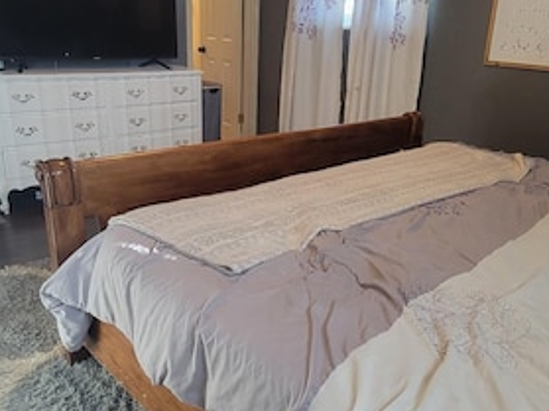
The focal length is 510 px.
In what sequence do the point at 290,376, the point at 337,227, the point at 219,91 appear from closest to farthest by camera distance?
the point at 290,376
the point at 337,227
the point at 219,91

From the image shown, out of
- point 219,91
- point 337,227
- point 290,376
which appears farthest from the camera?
point 219,91

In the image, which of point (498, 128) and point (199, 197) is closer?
point (199, 197)

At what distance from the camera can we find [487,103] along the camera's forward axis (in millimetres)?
3216

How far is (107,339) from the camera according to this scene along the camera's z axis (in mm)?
1606

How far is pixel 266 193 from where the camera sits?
1719mm

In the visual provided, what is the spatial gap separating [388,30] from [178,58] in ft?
5.38

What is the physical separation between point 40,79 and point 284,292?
105 inches

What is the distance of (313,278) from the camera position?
46.5 inches

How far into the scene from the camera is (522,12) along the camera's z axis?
9.71 feet

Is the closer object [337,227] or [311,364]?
[311,364]

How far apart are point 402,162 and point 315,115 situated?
2.06m

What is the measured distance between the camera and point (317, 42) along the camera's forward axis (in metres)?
3.94

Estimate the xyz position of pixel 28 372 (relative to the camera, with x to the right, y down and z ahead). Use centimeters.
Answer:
(-85, 59, 180)

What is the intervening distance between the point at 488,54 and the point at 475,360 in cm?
272

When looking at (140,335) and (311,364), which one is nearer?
(311,364)

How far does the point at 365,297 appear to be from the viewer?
1108 millimetres

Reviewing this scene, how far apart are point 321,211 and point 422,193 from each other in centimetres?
41

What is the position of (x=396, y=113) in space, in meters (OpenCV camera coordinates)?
(0.88, -0.65, 3.60)

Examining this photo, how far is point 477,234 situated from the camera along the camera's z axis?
57.1 inches

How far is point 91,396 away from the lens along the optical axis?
1.69 m

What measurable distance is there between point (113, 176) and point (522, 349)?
4.13 ft

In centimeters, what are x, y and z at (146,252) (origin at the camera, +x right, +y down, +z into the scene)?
(-33, 13, 134)
